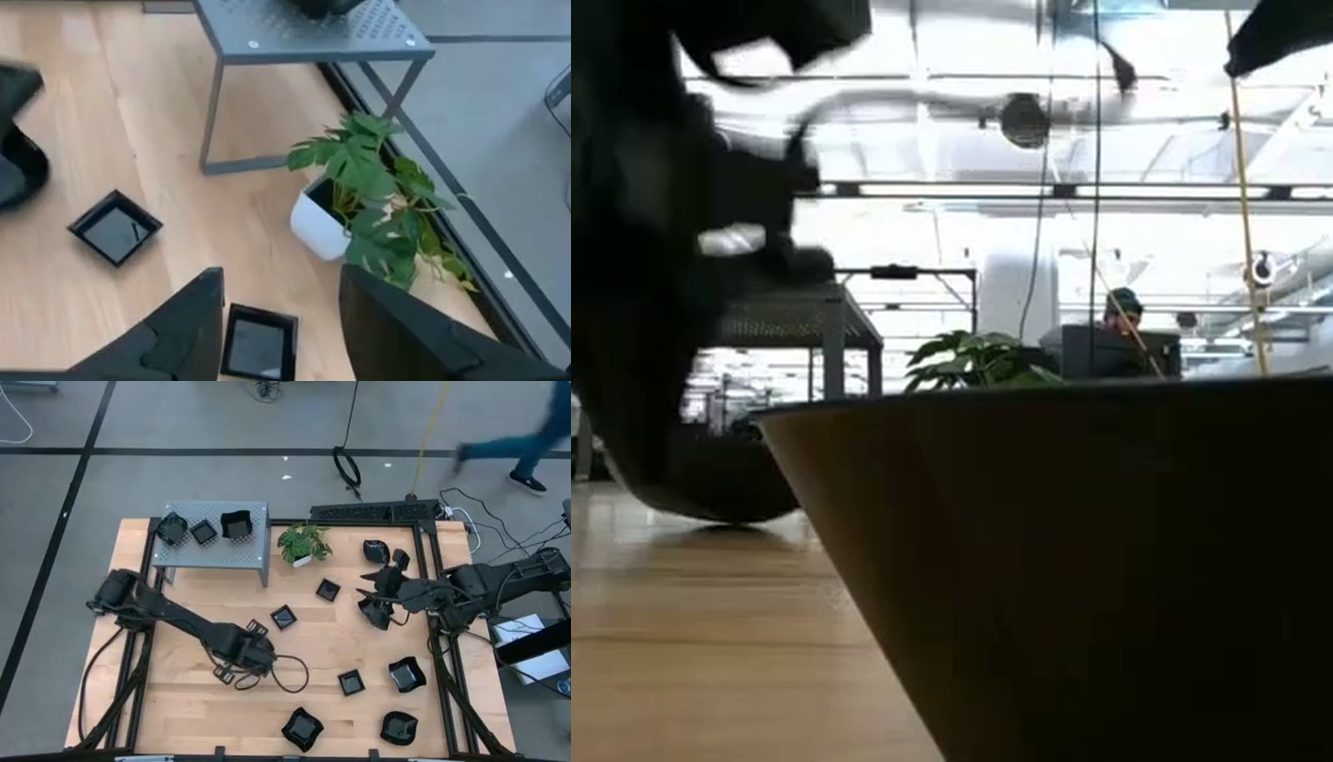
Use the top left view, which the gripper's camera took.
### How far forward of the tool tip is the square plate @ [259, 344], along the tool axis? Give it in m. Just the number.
0.210

